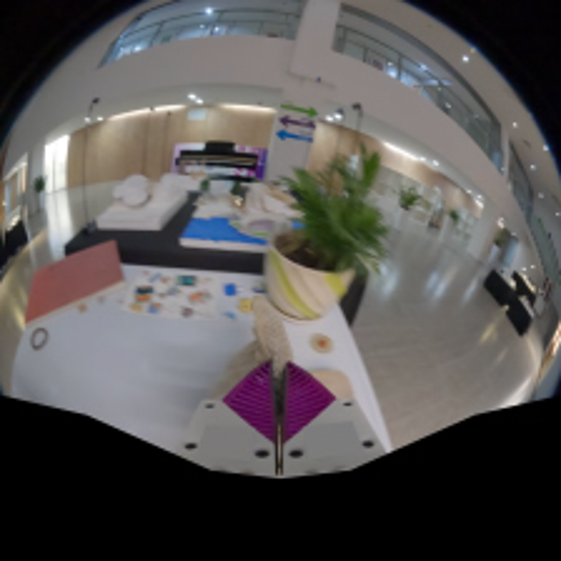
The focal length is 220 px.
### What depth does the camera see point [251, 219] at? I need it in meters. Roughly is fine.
It's roughly 0.71 meters from the lens.

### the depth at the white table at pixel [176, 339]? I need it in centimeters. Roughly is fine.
Close to 36 centimeters.

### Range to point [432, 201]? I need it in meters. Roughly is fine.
It's 5.44 meters away.

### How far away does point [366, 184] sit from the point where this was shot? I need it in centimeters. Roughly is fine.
It's about 36 centimeters away.

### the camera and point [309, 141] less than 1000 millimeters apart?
No

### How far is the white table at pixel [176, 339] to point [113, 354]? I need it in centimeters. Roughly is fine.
My estimate is 13 centimeters.

